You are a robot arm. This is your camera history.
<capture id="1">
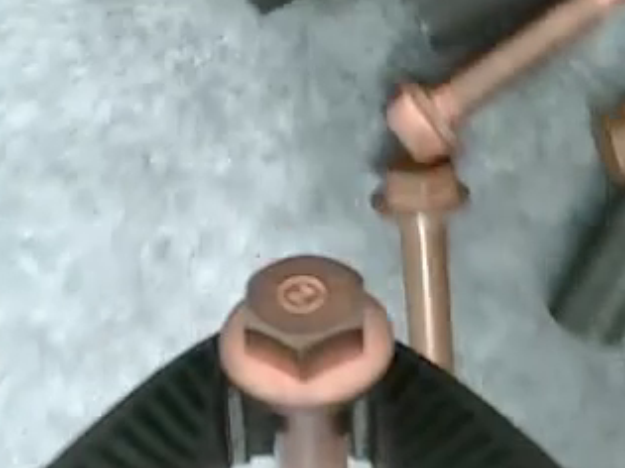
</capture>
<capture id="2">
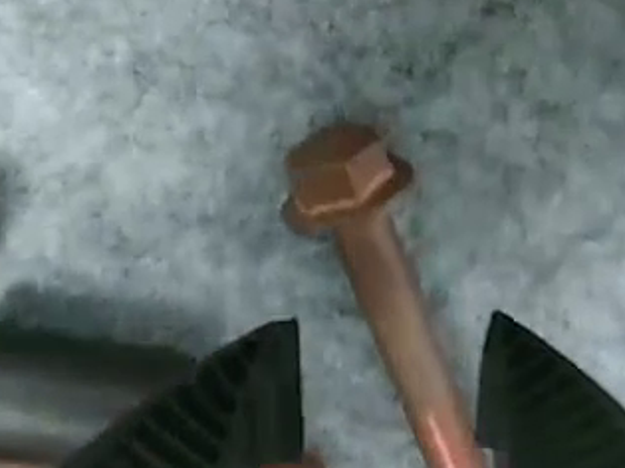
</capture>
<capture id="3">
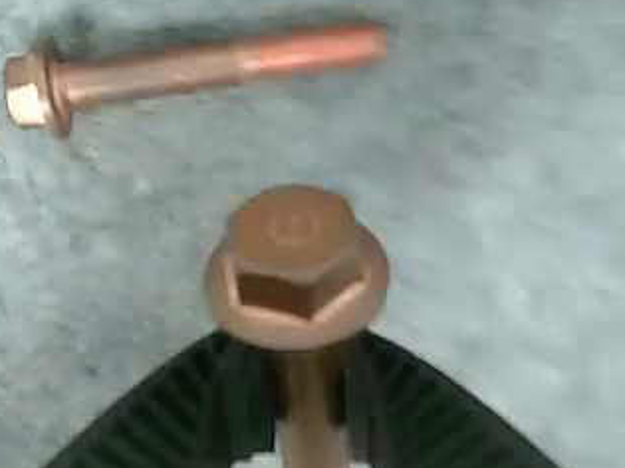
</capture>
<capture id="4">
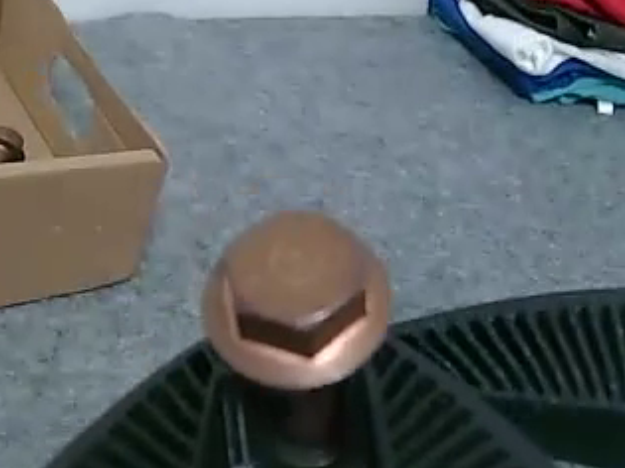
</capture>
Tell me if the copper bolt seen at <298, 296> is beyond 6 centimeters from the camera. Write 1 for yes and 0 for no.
1
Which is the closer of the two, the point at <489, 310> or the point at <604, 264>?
point at <489, 310>
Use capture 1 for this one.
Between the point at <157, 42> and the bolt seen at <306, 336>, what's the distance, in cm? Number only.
9.2
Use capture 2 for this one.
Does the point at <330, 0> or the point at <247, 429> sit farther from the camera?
point at <330, 0>
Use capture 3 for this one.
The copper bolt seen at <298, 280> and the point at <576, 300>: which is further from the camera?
point at <576, 300>
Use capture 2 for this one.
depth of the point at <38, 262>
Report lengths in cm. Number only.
14.4
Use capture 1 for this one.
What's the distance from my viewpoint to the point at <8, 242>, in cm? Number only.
20.5
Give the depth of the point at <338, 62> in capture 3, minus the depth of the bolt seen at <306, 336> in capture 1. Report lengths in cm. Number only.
6.7
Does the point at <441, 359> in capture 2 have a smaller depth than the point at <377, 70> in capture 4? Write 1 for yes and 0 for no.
1
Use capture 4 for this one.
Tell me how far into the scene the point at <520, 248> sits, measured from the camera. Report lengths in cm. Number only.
50.2
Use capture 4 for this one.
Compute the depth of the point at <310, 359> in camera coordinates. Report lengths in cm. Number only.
9.5
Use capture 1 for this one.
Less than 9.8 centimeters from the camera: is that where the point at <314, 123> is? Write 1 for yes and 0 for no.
0
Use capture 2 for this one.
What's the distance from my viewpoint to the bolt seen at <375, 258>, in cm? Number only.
13.8
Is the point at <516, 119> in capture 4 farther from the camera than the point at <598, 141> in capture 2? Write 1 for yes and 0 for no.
1
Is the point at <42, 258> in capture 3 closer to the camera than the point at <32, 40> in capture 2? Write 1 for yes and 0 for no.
0
